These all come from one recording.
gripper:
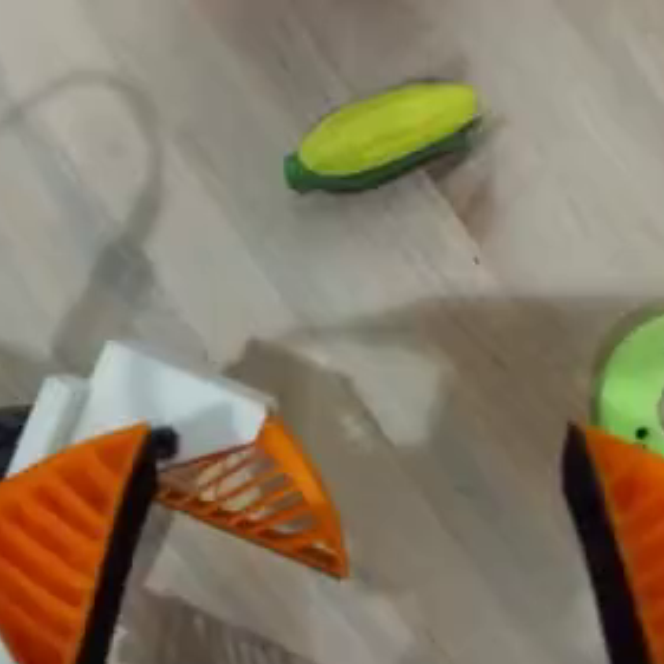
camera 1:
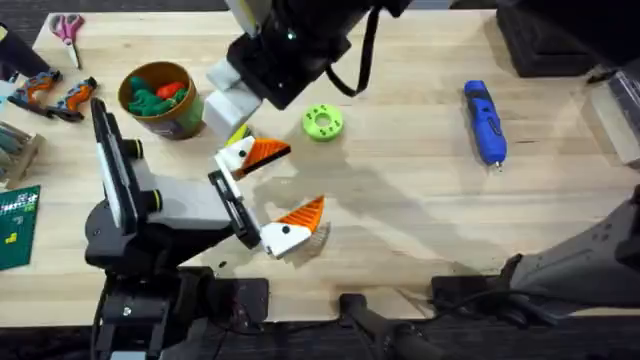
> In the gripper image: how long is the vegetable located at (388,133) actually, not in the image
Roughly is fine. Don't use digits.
ten centimetres
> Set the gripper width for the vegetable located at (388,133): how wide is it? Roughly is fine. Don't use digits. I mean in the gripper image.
four centimetres
